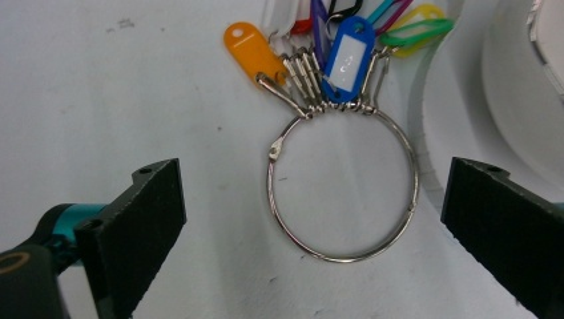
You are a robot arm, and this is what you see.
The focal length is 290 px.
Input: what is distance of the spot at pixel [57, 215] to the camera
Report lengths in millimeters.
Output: ~71 mm.
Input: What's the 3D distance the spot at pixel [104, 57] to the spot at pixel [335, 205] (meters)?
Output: ~0.154 m.
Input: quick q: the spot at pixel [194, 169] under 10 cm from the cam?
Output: No.
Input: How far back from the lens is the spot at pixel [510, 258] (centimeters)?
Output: ~7.1 cm.
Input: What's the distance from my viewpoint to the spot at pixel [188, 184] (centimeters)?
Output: ~15.5 cm.
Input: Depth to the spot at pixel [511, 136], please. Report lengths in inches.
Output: ~5.2 in.
